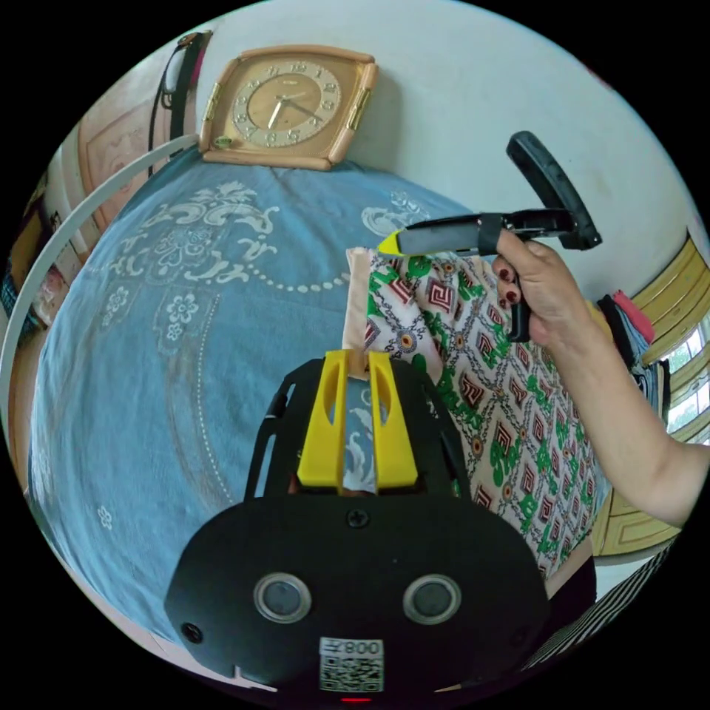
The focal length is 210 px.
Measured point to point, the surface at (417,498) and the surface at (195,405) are 17.6 cm apart.
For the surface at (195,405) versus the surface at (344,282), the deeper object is the surface at (344,282).
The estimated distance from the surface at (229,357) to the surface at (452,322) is 25.7 cm.
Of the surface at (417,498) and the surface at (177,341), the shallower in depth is the surface at (417,498).
